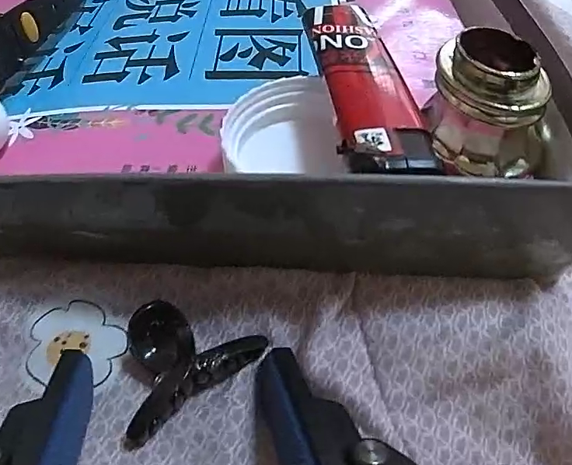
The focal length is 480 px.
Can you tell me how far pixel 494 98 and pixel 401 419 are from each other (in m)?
0.087

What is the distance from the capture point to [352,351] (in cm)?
11.8

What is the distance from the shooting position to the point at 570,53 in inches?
7.60

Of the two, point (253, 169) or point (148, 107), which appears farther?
point (148, 107)

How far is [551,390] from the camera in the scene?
106 mm

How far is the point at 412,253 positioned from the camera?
4.73 inches

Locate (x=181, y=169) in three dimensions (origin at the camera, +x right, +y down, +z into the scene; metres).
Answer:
(-0.032, -0.019, 0.143)

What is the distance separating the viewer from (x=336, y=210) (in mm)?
108

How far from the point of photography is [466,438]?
0.105 m

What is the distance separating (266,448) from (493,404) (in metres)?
0.059

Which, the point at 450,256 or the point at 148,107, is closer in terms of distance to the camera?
the point at 450,256

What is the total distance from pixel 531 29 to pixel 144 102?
14.7cm

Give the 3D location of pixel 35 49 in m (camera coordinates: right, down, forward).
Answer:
(-0.105, -0.081, 0.175)

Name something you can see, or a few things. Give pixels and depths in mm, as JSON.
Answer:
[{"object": "black hair clip", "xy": [179, 379], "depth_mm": 110}]

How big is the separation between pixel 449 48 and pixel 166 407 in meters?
0.128

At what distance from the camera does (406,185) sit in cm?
10.0

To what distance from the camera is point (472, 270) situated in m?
0.125

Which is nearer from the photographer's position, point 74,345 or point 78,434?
point 78,434
